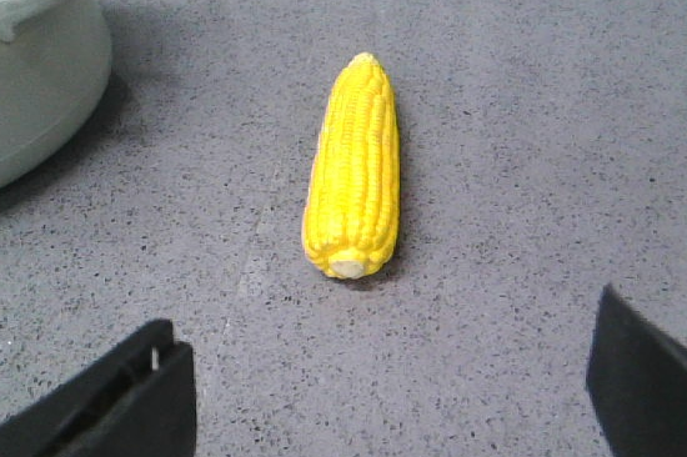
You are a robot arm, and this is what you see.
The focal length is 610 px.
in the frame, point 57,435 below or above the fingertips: below
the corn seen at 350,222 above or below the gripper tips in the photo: above
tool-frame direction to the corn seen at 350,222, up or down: down
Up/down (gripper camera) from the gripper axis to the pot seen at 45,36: up
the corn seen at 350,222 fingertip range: 196 millimetres
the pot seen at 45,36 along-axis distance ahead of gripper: 261 millimetres
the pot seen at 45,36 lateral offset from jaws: 192 millimetres left
